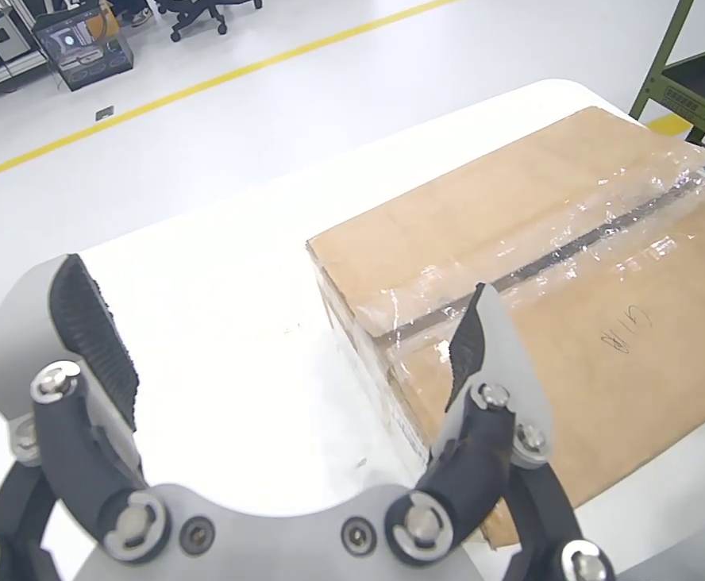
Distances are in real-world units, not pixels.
[INFO] distance from the spot at pixel 81,78 to the spot at pixel 493,381: 300.5 cm.
[INFO] estimated depth of the spot at pixel 437,194: 34.2 cm.
[INFO] the spot at pixel 493,381 range from camera: 9.7 cm.
[INFO] the spot at pixel 81,78 or the spot at pixel 323,101 in front: The spot at pixel 323,101.
[INFO] more distant of the spot at pixel 308,391 / the spot at pixel 572,65: The spot at pixel 572,65.
